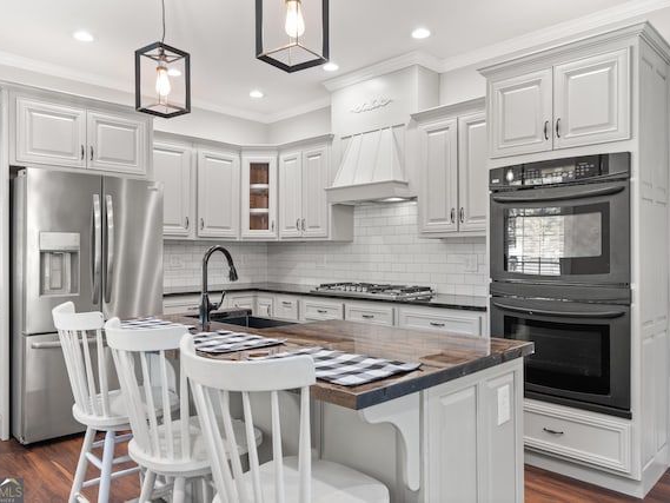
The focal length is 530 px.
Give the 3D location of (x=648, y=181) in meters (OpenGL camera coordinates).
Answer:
(1.69, 0.37, -2.87)

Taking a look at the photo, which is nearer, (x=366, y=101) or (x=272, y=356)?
(x=272, y=356)

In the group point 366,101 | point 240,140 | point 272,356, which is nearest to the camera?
point 272,356

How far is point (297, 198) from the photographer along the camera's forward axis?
5.29 meters

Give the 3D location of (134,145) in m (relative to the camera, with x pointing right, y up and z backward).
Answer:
(-1.62, 0.86, -4.21)

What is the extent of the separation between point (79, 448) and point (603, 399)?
321 cm

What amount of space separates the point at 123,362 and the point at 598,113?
2666mm

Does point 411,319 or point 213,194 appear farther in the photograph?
point 213,194

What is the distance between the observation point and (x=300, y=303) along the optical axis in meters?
4.78

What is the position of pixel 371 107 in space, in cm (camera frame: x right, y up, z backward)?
(31, 124, -455)

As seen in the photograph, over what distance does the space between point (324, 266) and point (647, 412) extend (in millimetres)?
3310

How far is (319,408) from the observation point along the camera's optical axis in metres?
1.84

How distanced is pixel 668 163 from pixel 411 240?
6.84ft

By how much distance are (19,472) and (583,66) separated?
155 inches

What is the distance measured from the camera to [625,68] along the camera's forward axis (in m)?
2.78

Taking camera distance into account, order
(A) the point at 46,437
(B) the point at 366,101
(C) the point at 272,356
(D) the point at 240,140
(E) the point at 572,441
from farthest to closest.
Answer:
1. (D) the point at 240,140
2. (B) the point at 366,101
3. (A) the point at 46,437
4. (E) the point at 572,441
5. (C) the point at 272,356

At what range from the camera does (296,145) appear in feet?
17.2

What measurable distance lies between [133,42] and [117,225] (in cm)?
140

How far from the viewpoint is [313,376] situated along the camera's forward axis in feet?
4.01

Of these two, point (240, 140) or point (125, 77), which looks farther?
point (240, 140)

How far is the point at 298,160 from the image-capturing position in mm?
5267

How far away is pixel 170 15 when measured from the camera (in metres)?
3.51

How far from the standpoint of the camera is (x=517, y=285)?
317 cm
